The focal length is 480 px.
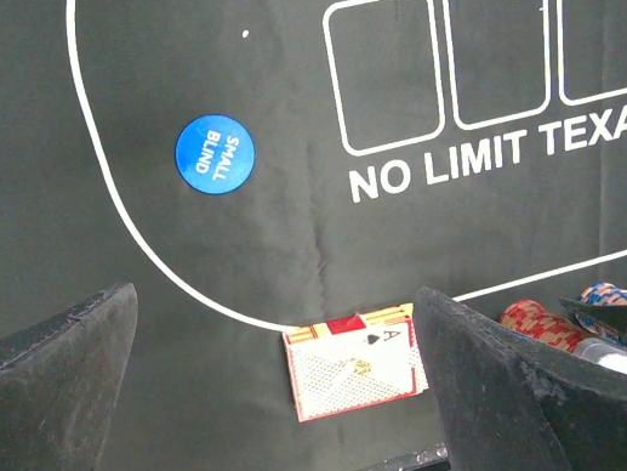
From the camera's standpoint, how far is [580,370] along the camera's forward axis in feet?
0.283

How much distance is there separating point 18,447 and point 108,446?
30.1 centimetres

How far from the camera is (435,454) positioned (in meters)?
0.430

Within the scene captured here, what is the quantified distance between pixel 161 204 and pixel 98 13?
11.6cm

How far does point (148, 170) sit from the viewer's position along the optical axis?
0.960ft

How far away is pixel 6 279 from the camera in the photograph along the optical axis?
290 millimetres

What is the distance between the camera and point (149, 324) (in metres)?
0.321

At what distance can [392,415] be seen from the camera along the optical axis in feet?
1.277

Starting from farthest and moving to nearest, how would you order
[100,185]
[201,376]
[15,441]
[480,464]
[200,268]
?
1. [201,376]
2. [200,268]
3. [100,185]
4. [480,464]
5. [15,441]

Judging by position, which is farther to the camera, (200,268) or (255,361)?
(255,361)

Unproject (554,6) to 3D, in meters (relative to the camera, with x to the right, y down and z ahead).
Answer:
(0.158, -0.150, 0.322)

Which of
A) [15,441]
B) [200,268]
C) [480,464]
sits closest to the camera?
[15,441]

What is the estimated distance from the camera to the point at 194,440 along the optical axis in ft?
1.165

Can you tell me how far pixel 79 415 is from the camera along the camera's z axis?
0.346 ft

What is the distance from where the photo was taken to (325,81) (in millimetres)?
303

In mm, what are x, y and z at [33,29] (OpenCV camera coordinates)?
(-159, -117, 257)

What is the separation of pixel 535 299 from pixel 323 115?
226mm

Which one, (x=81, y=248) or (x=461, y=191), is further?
(x=461, y=191)

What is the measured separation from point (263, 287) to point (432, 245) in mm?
126

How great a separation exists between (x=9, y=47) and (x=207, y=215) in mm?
149

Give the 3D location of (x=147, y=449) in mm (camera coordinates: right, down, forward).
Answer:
(-126, 162, 348)

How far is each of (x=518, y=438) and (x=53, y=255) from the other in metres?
0.291
